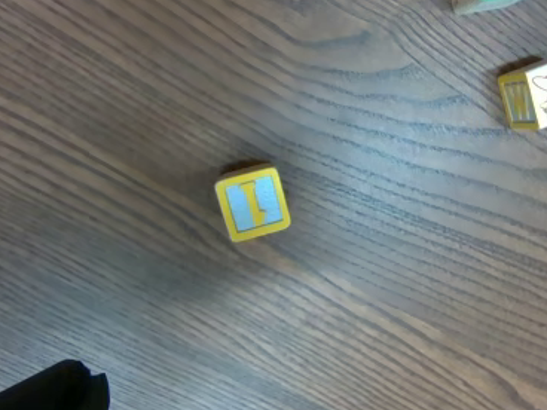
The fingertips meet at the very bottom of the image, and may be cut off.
The remaining forward travel before the fingers are even with the yellow-faced cube at 248,190 is 14cm.
To center on the yellow-faced cube at 248,190, the arm must translate left.
